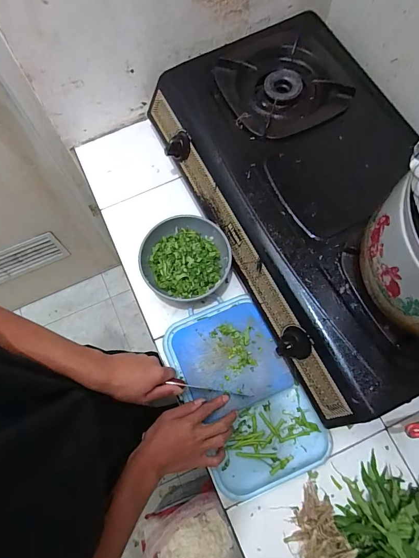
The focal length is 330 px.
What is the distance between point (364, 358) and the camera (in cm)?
48.5

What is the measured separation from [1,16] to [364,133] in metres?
0.589

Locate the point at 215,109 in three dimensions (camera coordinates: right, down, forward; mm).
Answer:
(9, -309, 632)

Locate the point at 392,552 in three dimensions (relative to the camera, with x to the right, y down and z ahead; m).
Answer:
(0.245, 0.368, 0.439)

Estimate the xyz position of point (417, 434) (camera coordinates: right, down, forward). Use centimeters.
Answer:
(28.9, 21.8, 46.8)

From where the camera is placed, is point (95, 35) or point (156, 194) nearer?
point (95, 35)

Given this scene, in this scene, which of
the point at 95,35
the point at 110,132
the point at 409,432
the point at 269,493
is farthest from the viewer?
the point at 110,132

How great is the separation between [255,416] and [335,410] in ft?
0.428

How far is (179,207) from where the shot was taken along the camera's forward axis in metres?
0.728

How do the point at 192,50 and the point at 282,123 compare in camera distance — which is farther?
the point at 192,50

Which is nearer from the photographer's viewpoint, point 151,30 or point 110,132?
point 151,30

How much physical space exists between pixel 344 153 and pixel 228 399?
461mm

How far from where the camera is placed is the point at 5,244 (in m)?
1.036

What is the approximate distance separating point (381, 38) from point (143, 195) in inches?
20.93

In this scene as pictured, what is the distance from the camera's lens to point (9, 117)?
2.313 ft

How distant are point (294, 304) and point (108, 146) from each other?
53.8 cm

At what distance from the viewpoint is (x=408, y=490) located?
0.526 meters

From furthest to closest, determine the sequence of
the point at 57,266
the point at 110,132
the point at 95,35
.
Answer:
the point at 57,266
the point at 110,132
the point at 95,35

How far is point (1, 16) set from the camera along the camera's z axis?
1.609 ft

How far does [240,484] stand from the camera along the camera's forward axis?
1.708ft

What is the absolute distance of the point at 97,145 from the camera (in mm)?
752

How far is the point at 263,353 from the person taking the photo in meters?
0.578

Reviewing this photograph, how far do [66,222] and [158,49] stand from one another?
59.6cm
